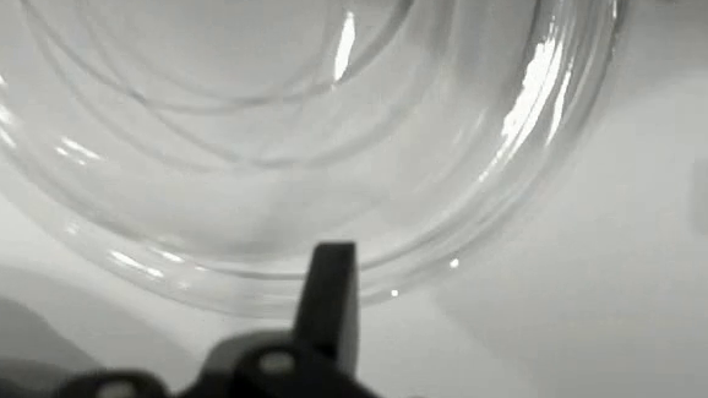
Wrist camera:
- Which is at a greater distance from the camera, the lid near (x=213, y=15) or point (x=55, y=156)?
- point (x=55, y=156)
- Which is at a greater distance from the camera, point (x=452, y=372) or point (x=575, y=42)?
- point (x=452, y=372)
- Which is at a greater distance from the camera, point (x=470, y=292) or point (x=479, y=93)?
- point (x=470, y=292)
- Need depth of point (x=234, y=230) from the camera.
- 312 mm
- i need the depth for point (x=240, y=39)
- 275 mm
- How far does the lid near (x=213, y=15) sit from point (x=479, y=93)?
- 85 mm
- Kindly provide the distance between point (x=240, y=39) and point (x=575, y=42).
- 102 mm
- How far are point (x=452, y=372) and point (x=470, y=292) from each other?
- 35 mm
